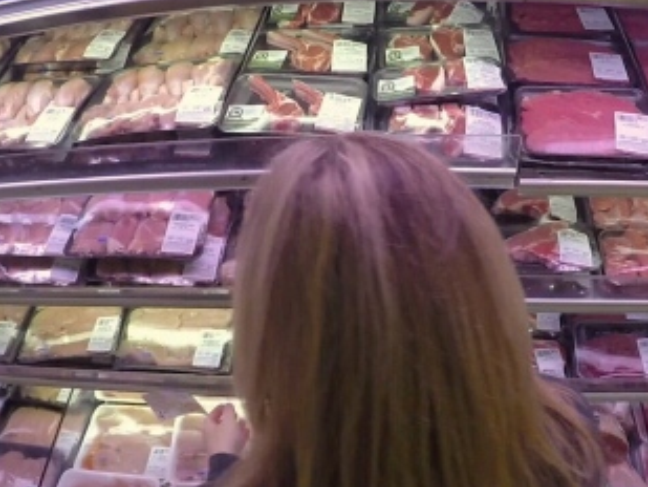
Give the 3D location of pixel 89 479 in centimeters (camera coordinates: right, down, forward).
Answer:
(-72, 73, 229)

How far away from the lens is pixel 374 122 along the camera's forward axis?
1.99m

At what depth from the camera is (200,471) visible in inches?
88.7

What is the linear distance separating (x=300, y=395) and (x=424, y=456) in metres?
0.20

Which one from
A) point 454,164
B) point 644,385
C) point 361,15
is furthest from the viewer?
point 361,15

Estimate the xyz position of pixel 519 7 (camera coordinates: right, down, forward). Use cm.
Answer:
(65, -78, 231)

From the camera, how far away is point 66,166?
205 cm

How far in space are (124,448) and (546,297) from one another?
4.74 ft

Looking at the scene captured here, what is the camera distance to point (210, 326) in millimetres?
2269

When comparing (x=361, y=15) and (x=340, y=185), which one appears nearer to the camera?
(x=340, y=185)

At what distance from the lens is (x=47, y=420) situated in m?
2.51

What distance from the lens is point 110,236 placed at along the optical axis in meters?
2.16

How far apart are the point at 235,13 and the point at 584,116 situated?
121 cm

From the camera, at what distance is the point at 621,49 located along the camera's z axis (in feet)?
7.15

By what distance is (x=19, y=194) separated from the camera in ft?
6.66

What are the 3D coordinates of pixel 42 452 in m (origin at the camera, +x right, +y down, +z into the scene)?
(-0.89, 0.68, 2.41)

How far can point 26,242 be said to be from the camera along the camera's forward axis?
2.30 m

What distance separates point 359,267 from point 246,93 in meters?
1.21

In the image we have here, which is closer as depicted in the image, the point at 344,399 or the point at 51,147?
the point at 344,399

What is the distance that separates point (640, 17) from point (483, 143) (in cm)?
107

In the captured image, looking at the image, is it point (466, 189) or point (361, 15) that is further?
point (361, 15)

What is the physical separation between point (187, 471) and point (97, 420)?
0.41 m

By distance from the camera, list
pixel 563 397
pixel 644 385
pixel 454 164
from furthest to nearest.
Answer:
1. pixel 644 385
2. pixel 454 164
3. pixel 563 397
